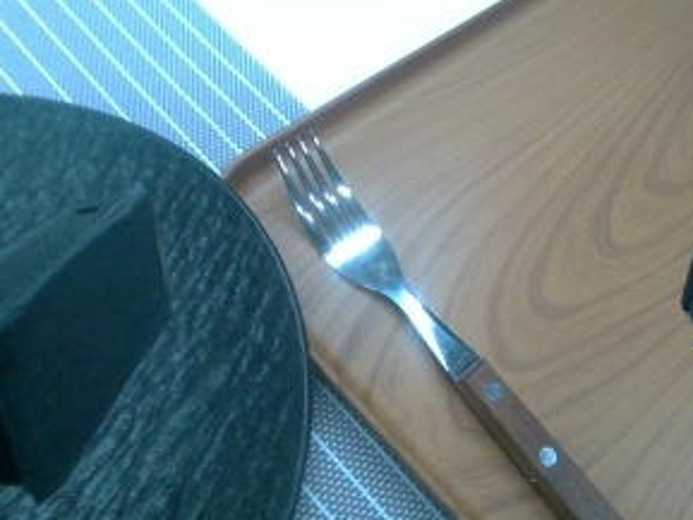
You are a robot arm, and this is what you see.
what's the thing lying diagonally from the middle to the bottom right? It's a fork with metal tines and a wooden handle.
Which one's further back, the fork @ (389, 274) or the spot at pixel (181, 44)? spot at pixel (181, 44)
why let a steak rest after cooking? Resting lets the juices settle so less runs out when you cut it.
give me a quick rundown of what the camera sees A fork with a riveted wooden handle lies on a wood-grain tray. To the left is a dark round plate-like item with a dark angular block shape on it. A striped woven mat and a white surface show behind and beneath them.
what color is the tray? Light brown, wood-grain
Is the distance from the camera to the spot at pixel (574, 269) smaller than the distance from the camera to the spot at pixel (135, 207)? No.
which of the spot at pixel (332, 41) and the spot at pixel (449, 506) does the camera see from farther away spot at pixel (332, 41)
